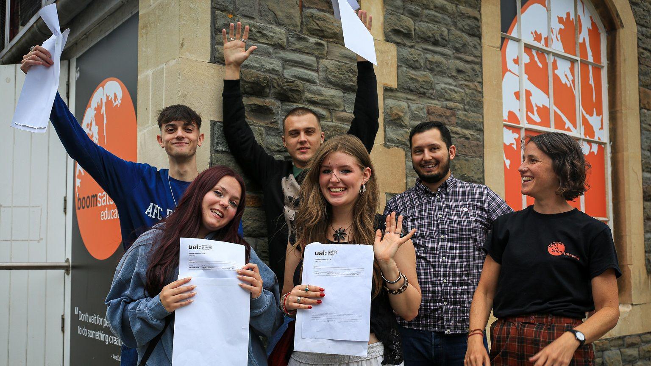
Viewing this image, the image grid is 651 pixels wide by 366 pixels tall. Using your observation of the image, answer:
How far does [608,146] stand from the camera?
21.6ft

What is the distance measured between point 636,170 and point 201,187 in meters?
5.90

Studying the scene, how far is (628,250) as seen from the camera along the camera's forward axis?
6332 millimetres

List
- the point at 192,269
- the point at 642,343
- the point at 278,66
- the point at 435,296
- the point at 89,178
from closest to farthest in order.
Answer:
the point at 192,269 < the point at 435,296 < the point at 278,66 < the point at 89,178 < the point at 642,343

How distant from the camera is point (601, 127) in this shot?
21.6 feet

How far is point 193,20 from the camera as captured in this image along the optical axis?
3.62 m

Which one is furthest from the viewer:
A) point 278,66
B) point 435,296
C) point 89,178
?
point 89,178

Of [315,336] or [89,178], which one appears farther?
[89,178]

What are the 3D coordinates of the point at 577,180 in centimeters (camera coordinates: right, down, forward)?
(106, -1, 239)

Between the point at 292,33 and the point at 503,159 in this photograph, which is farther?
the point at 503,159

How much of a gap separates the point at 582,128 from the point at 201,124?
4.67 metres

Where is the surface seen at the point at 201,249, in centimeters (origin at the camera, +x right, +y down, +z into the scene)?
(-47, 25, 215)

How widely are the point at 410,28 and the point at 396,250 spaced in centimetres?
303

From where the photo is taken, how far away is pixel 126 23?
4.34 meters

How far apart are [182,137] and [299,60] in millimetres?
1402

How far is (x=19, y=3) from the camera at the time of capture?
591 centimetres

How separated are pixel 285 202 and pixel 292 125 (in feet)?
1.52

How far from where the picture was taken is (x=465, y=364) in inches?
97.2

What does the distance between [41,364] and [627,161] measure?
6401 mm

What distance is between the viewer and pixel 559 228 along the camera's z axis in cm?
239

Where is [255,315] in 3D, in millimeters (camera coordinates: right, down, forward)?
(-282, 533, 2277)

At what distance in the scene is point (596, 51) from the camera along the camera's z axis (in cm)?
664
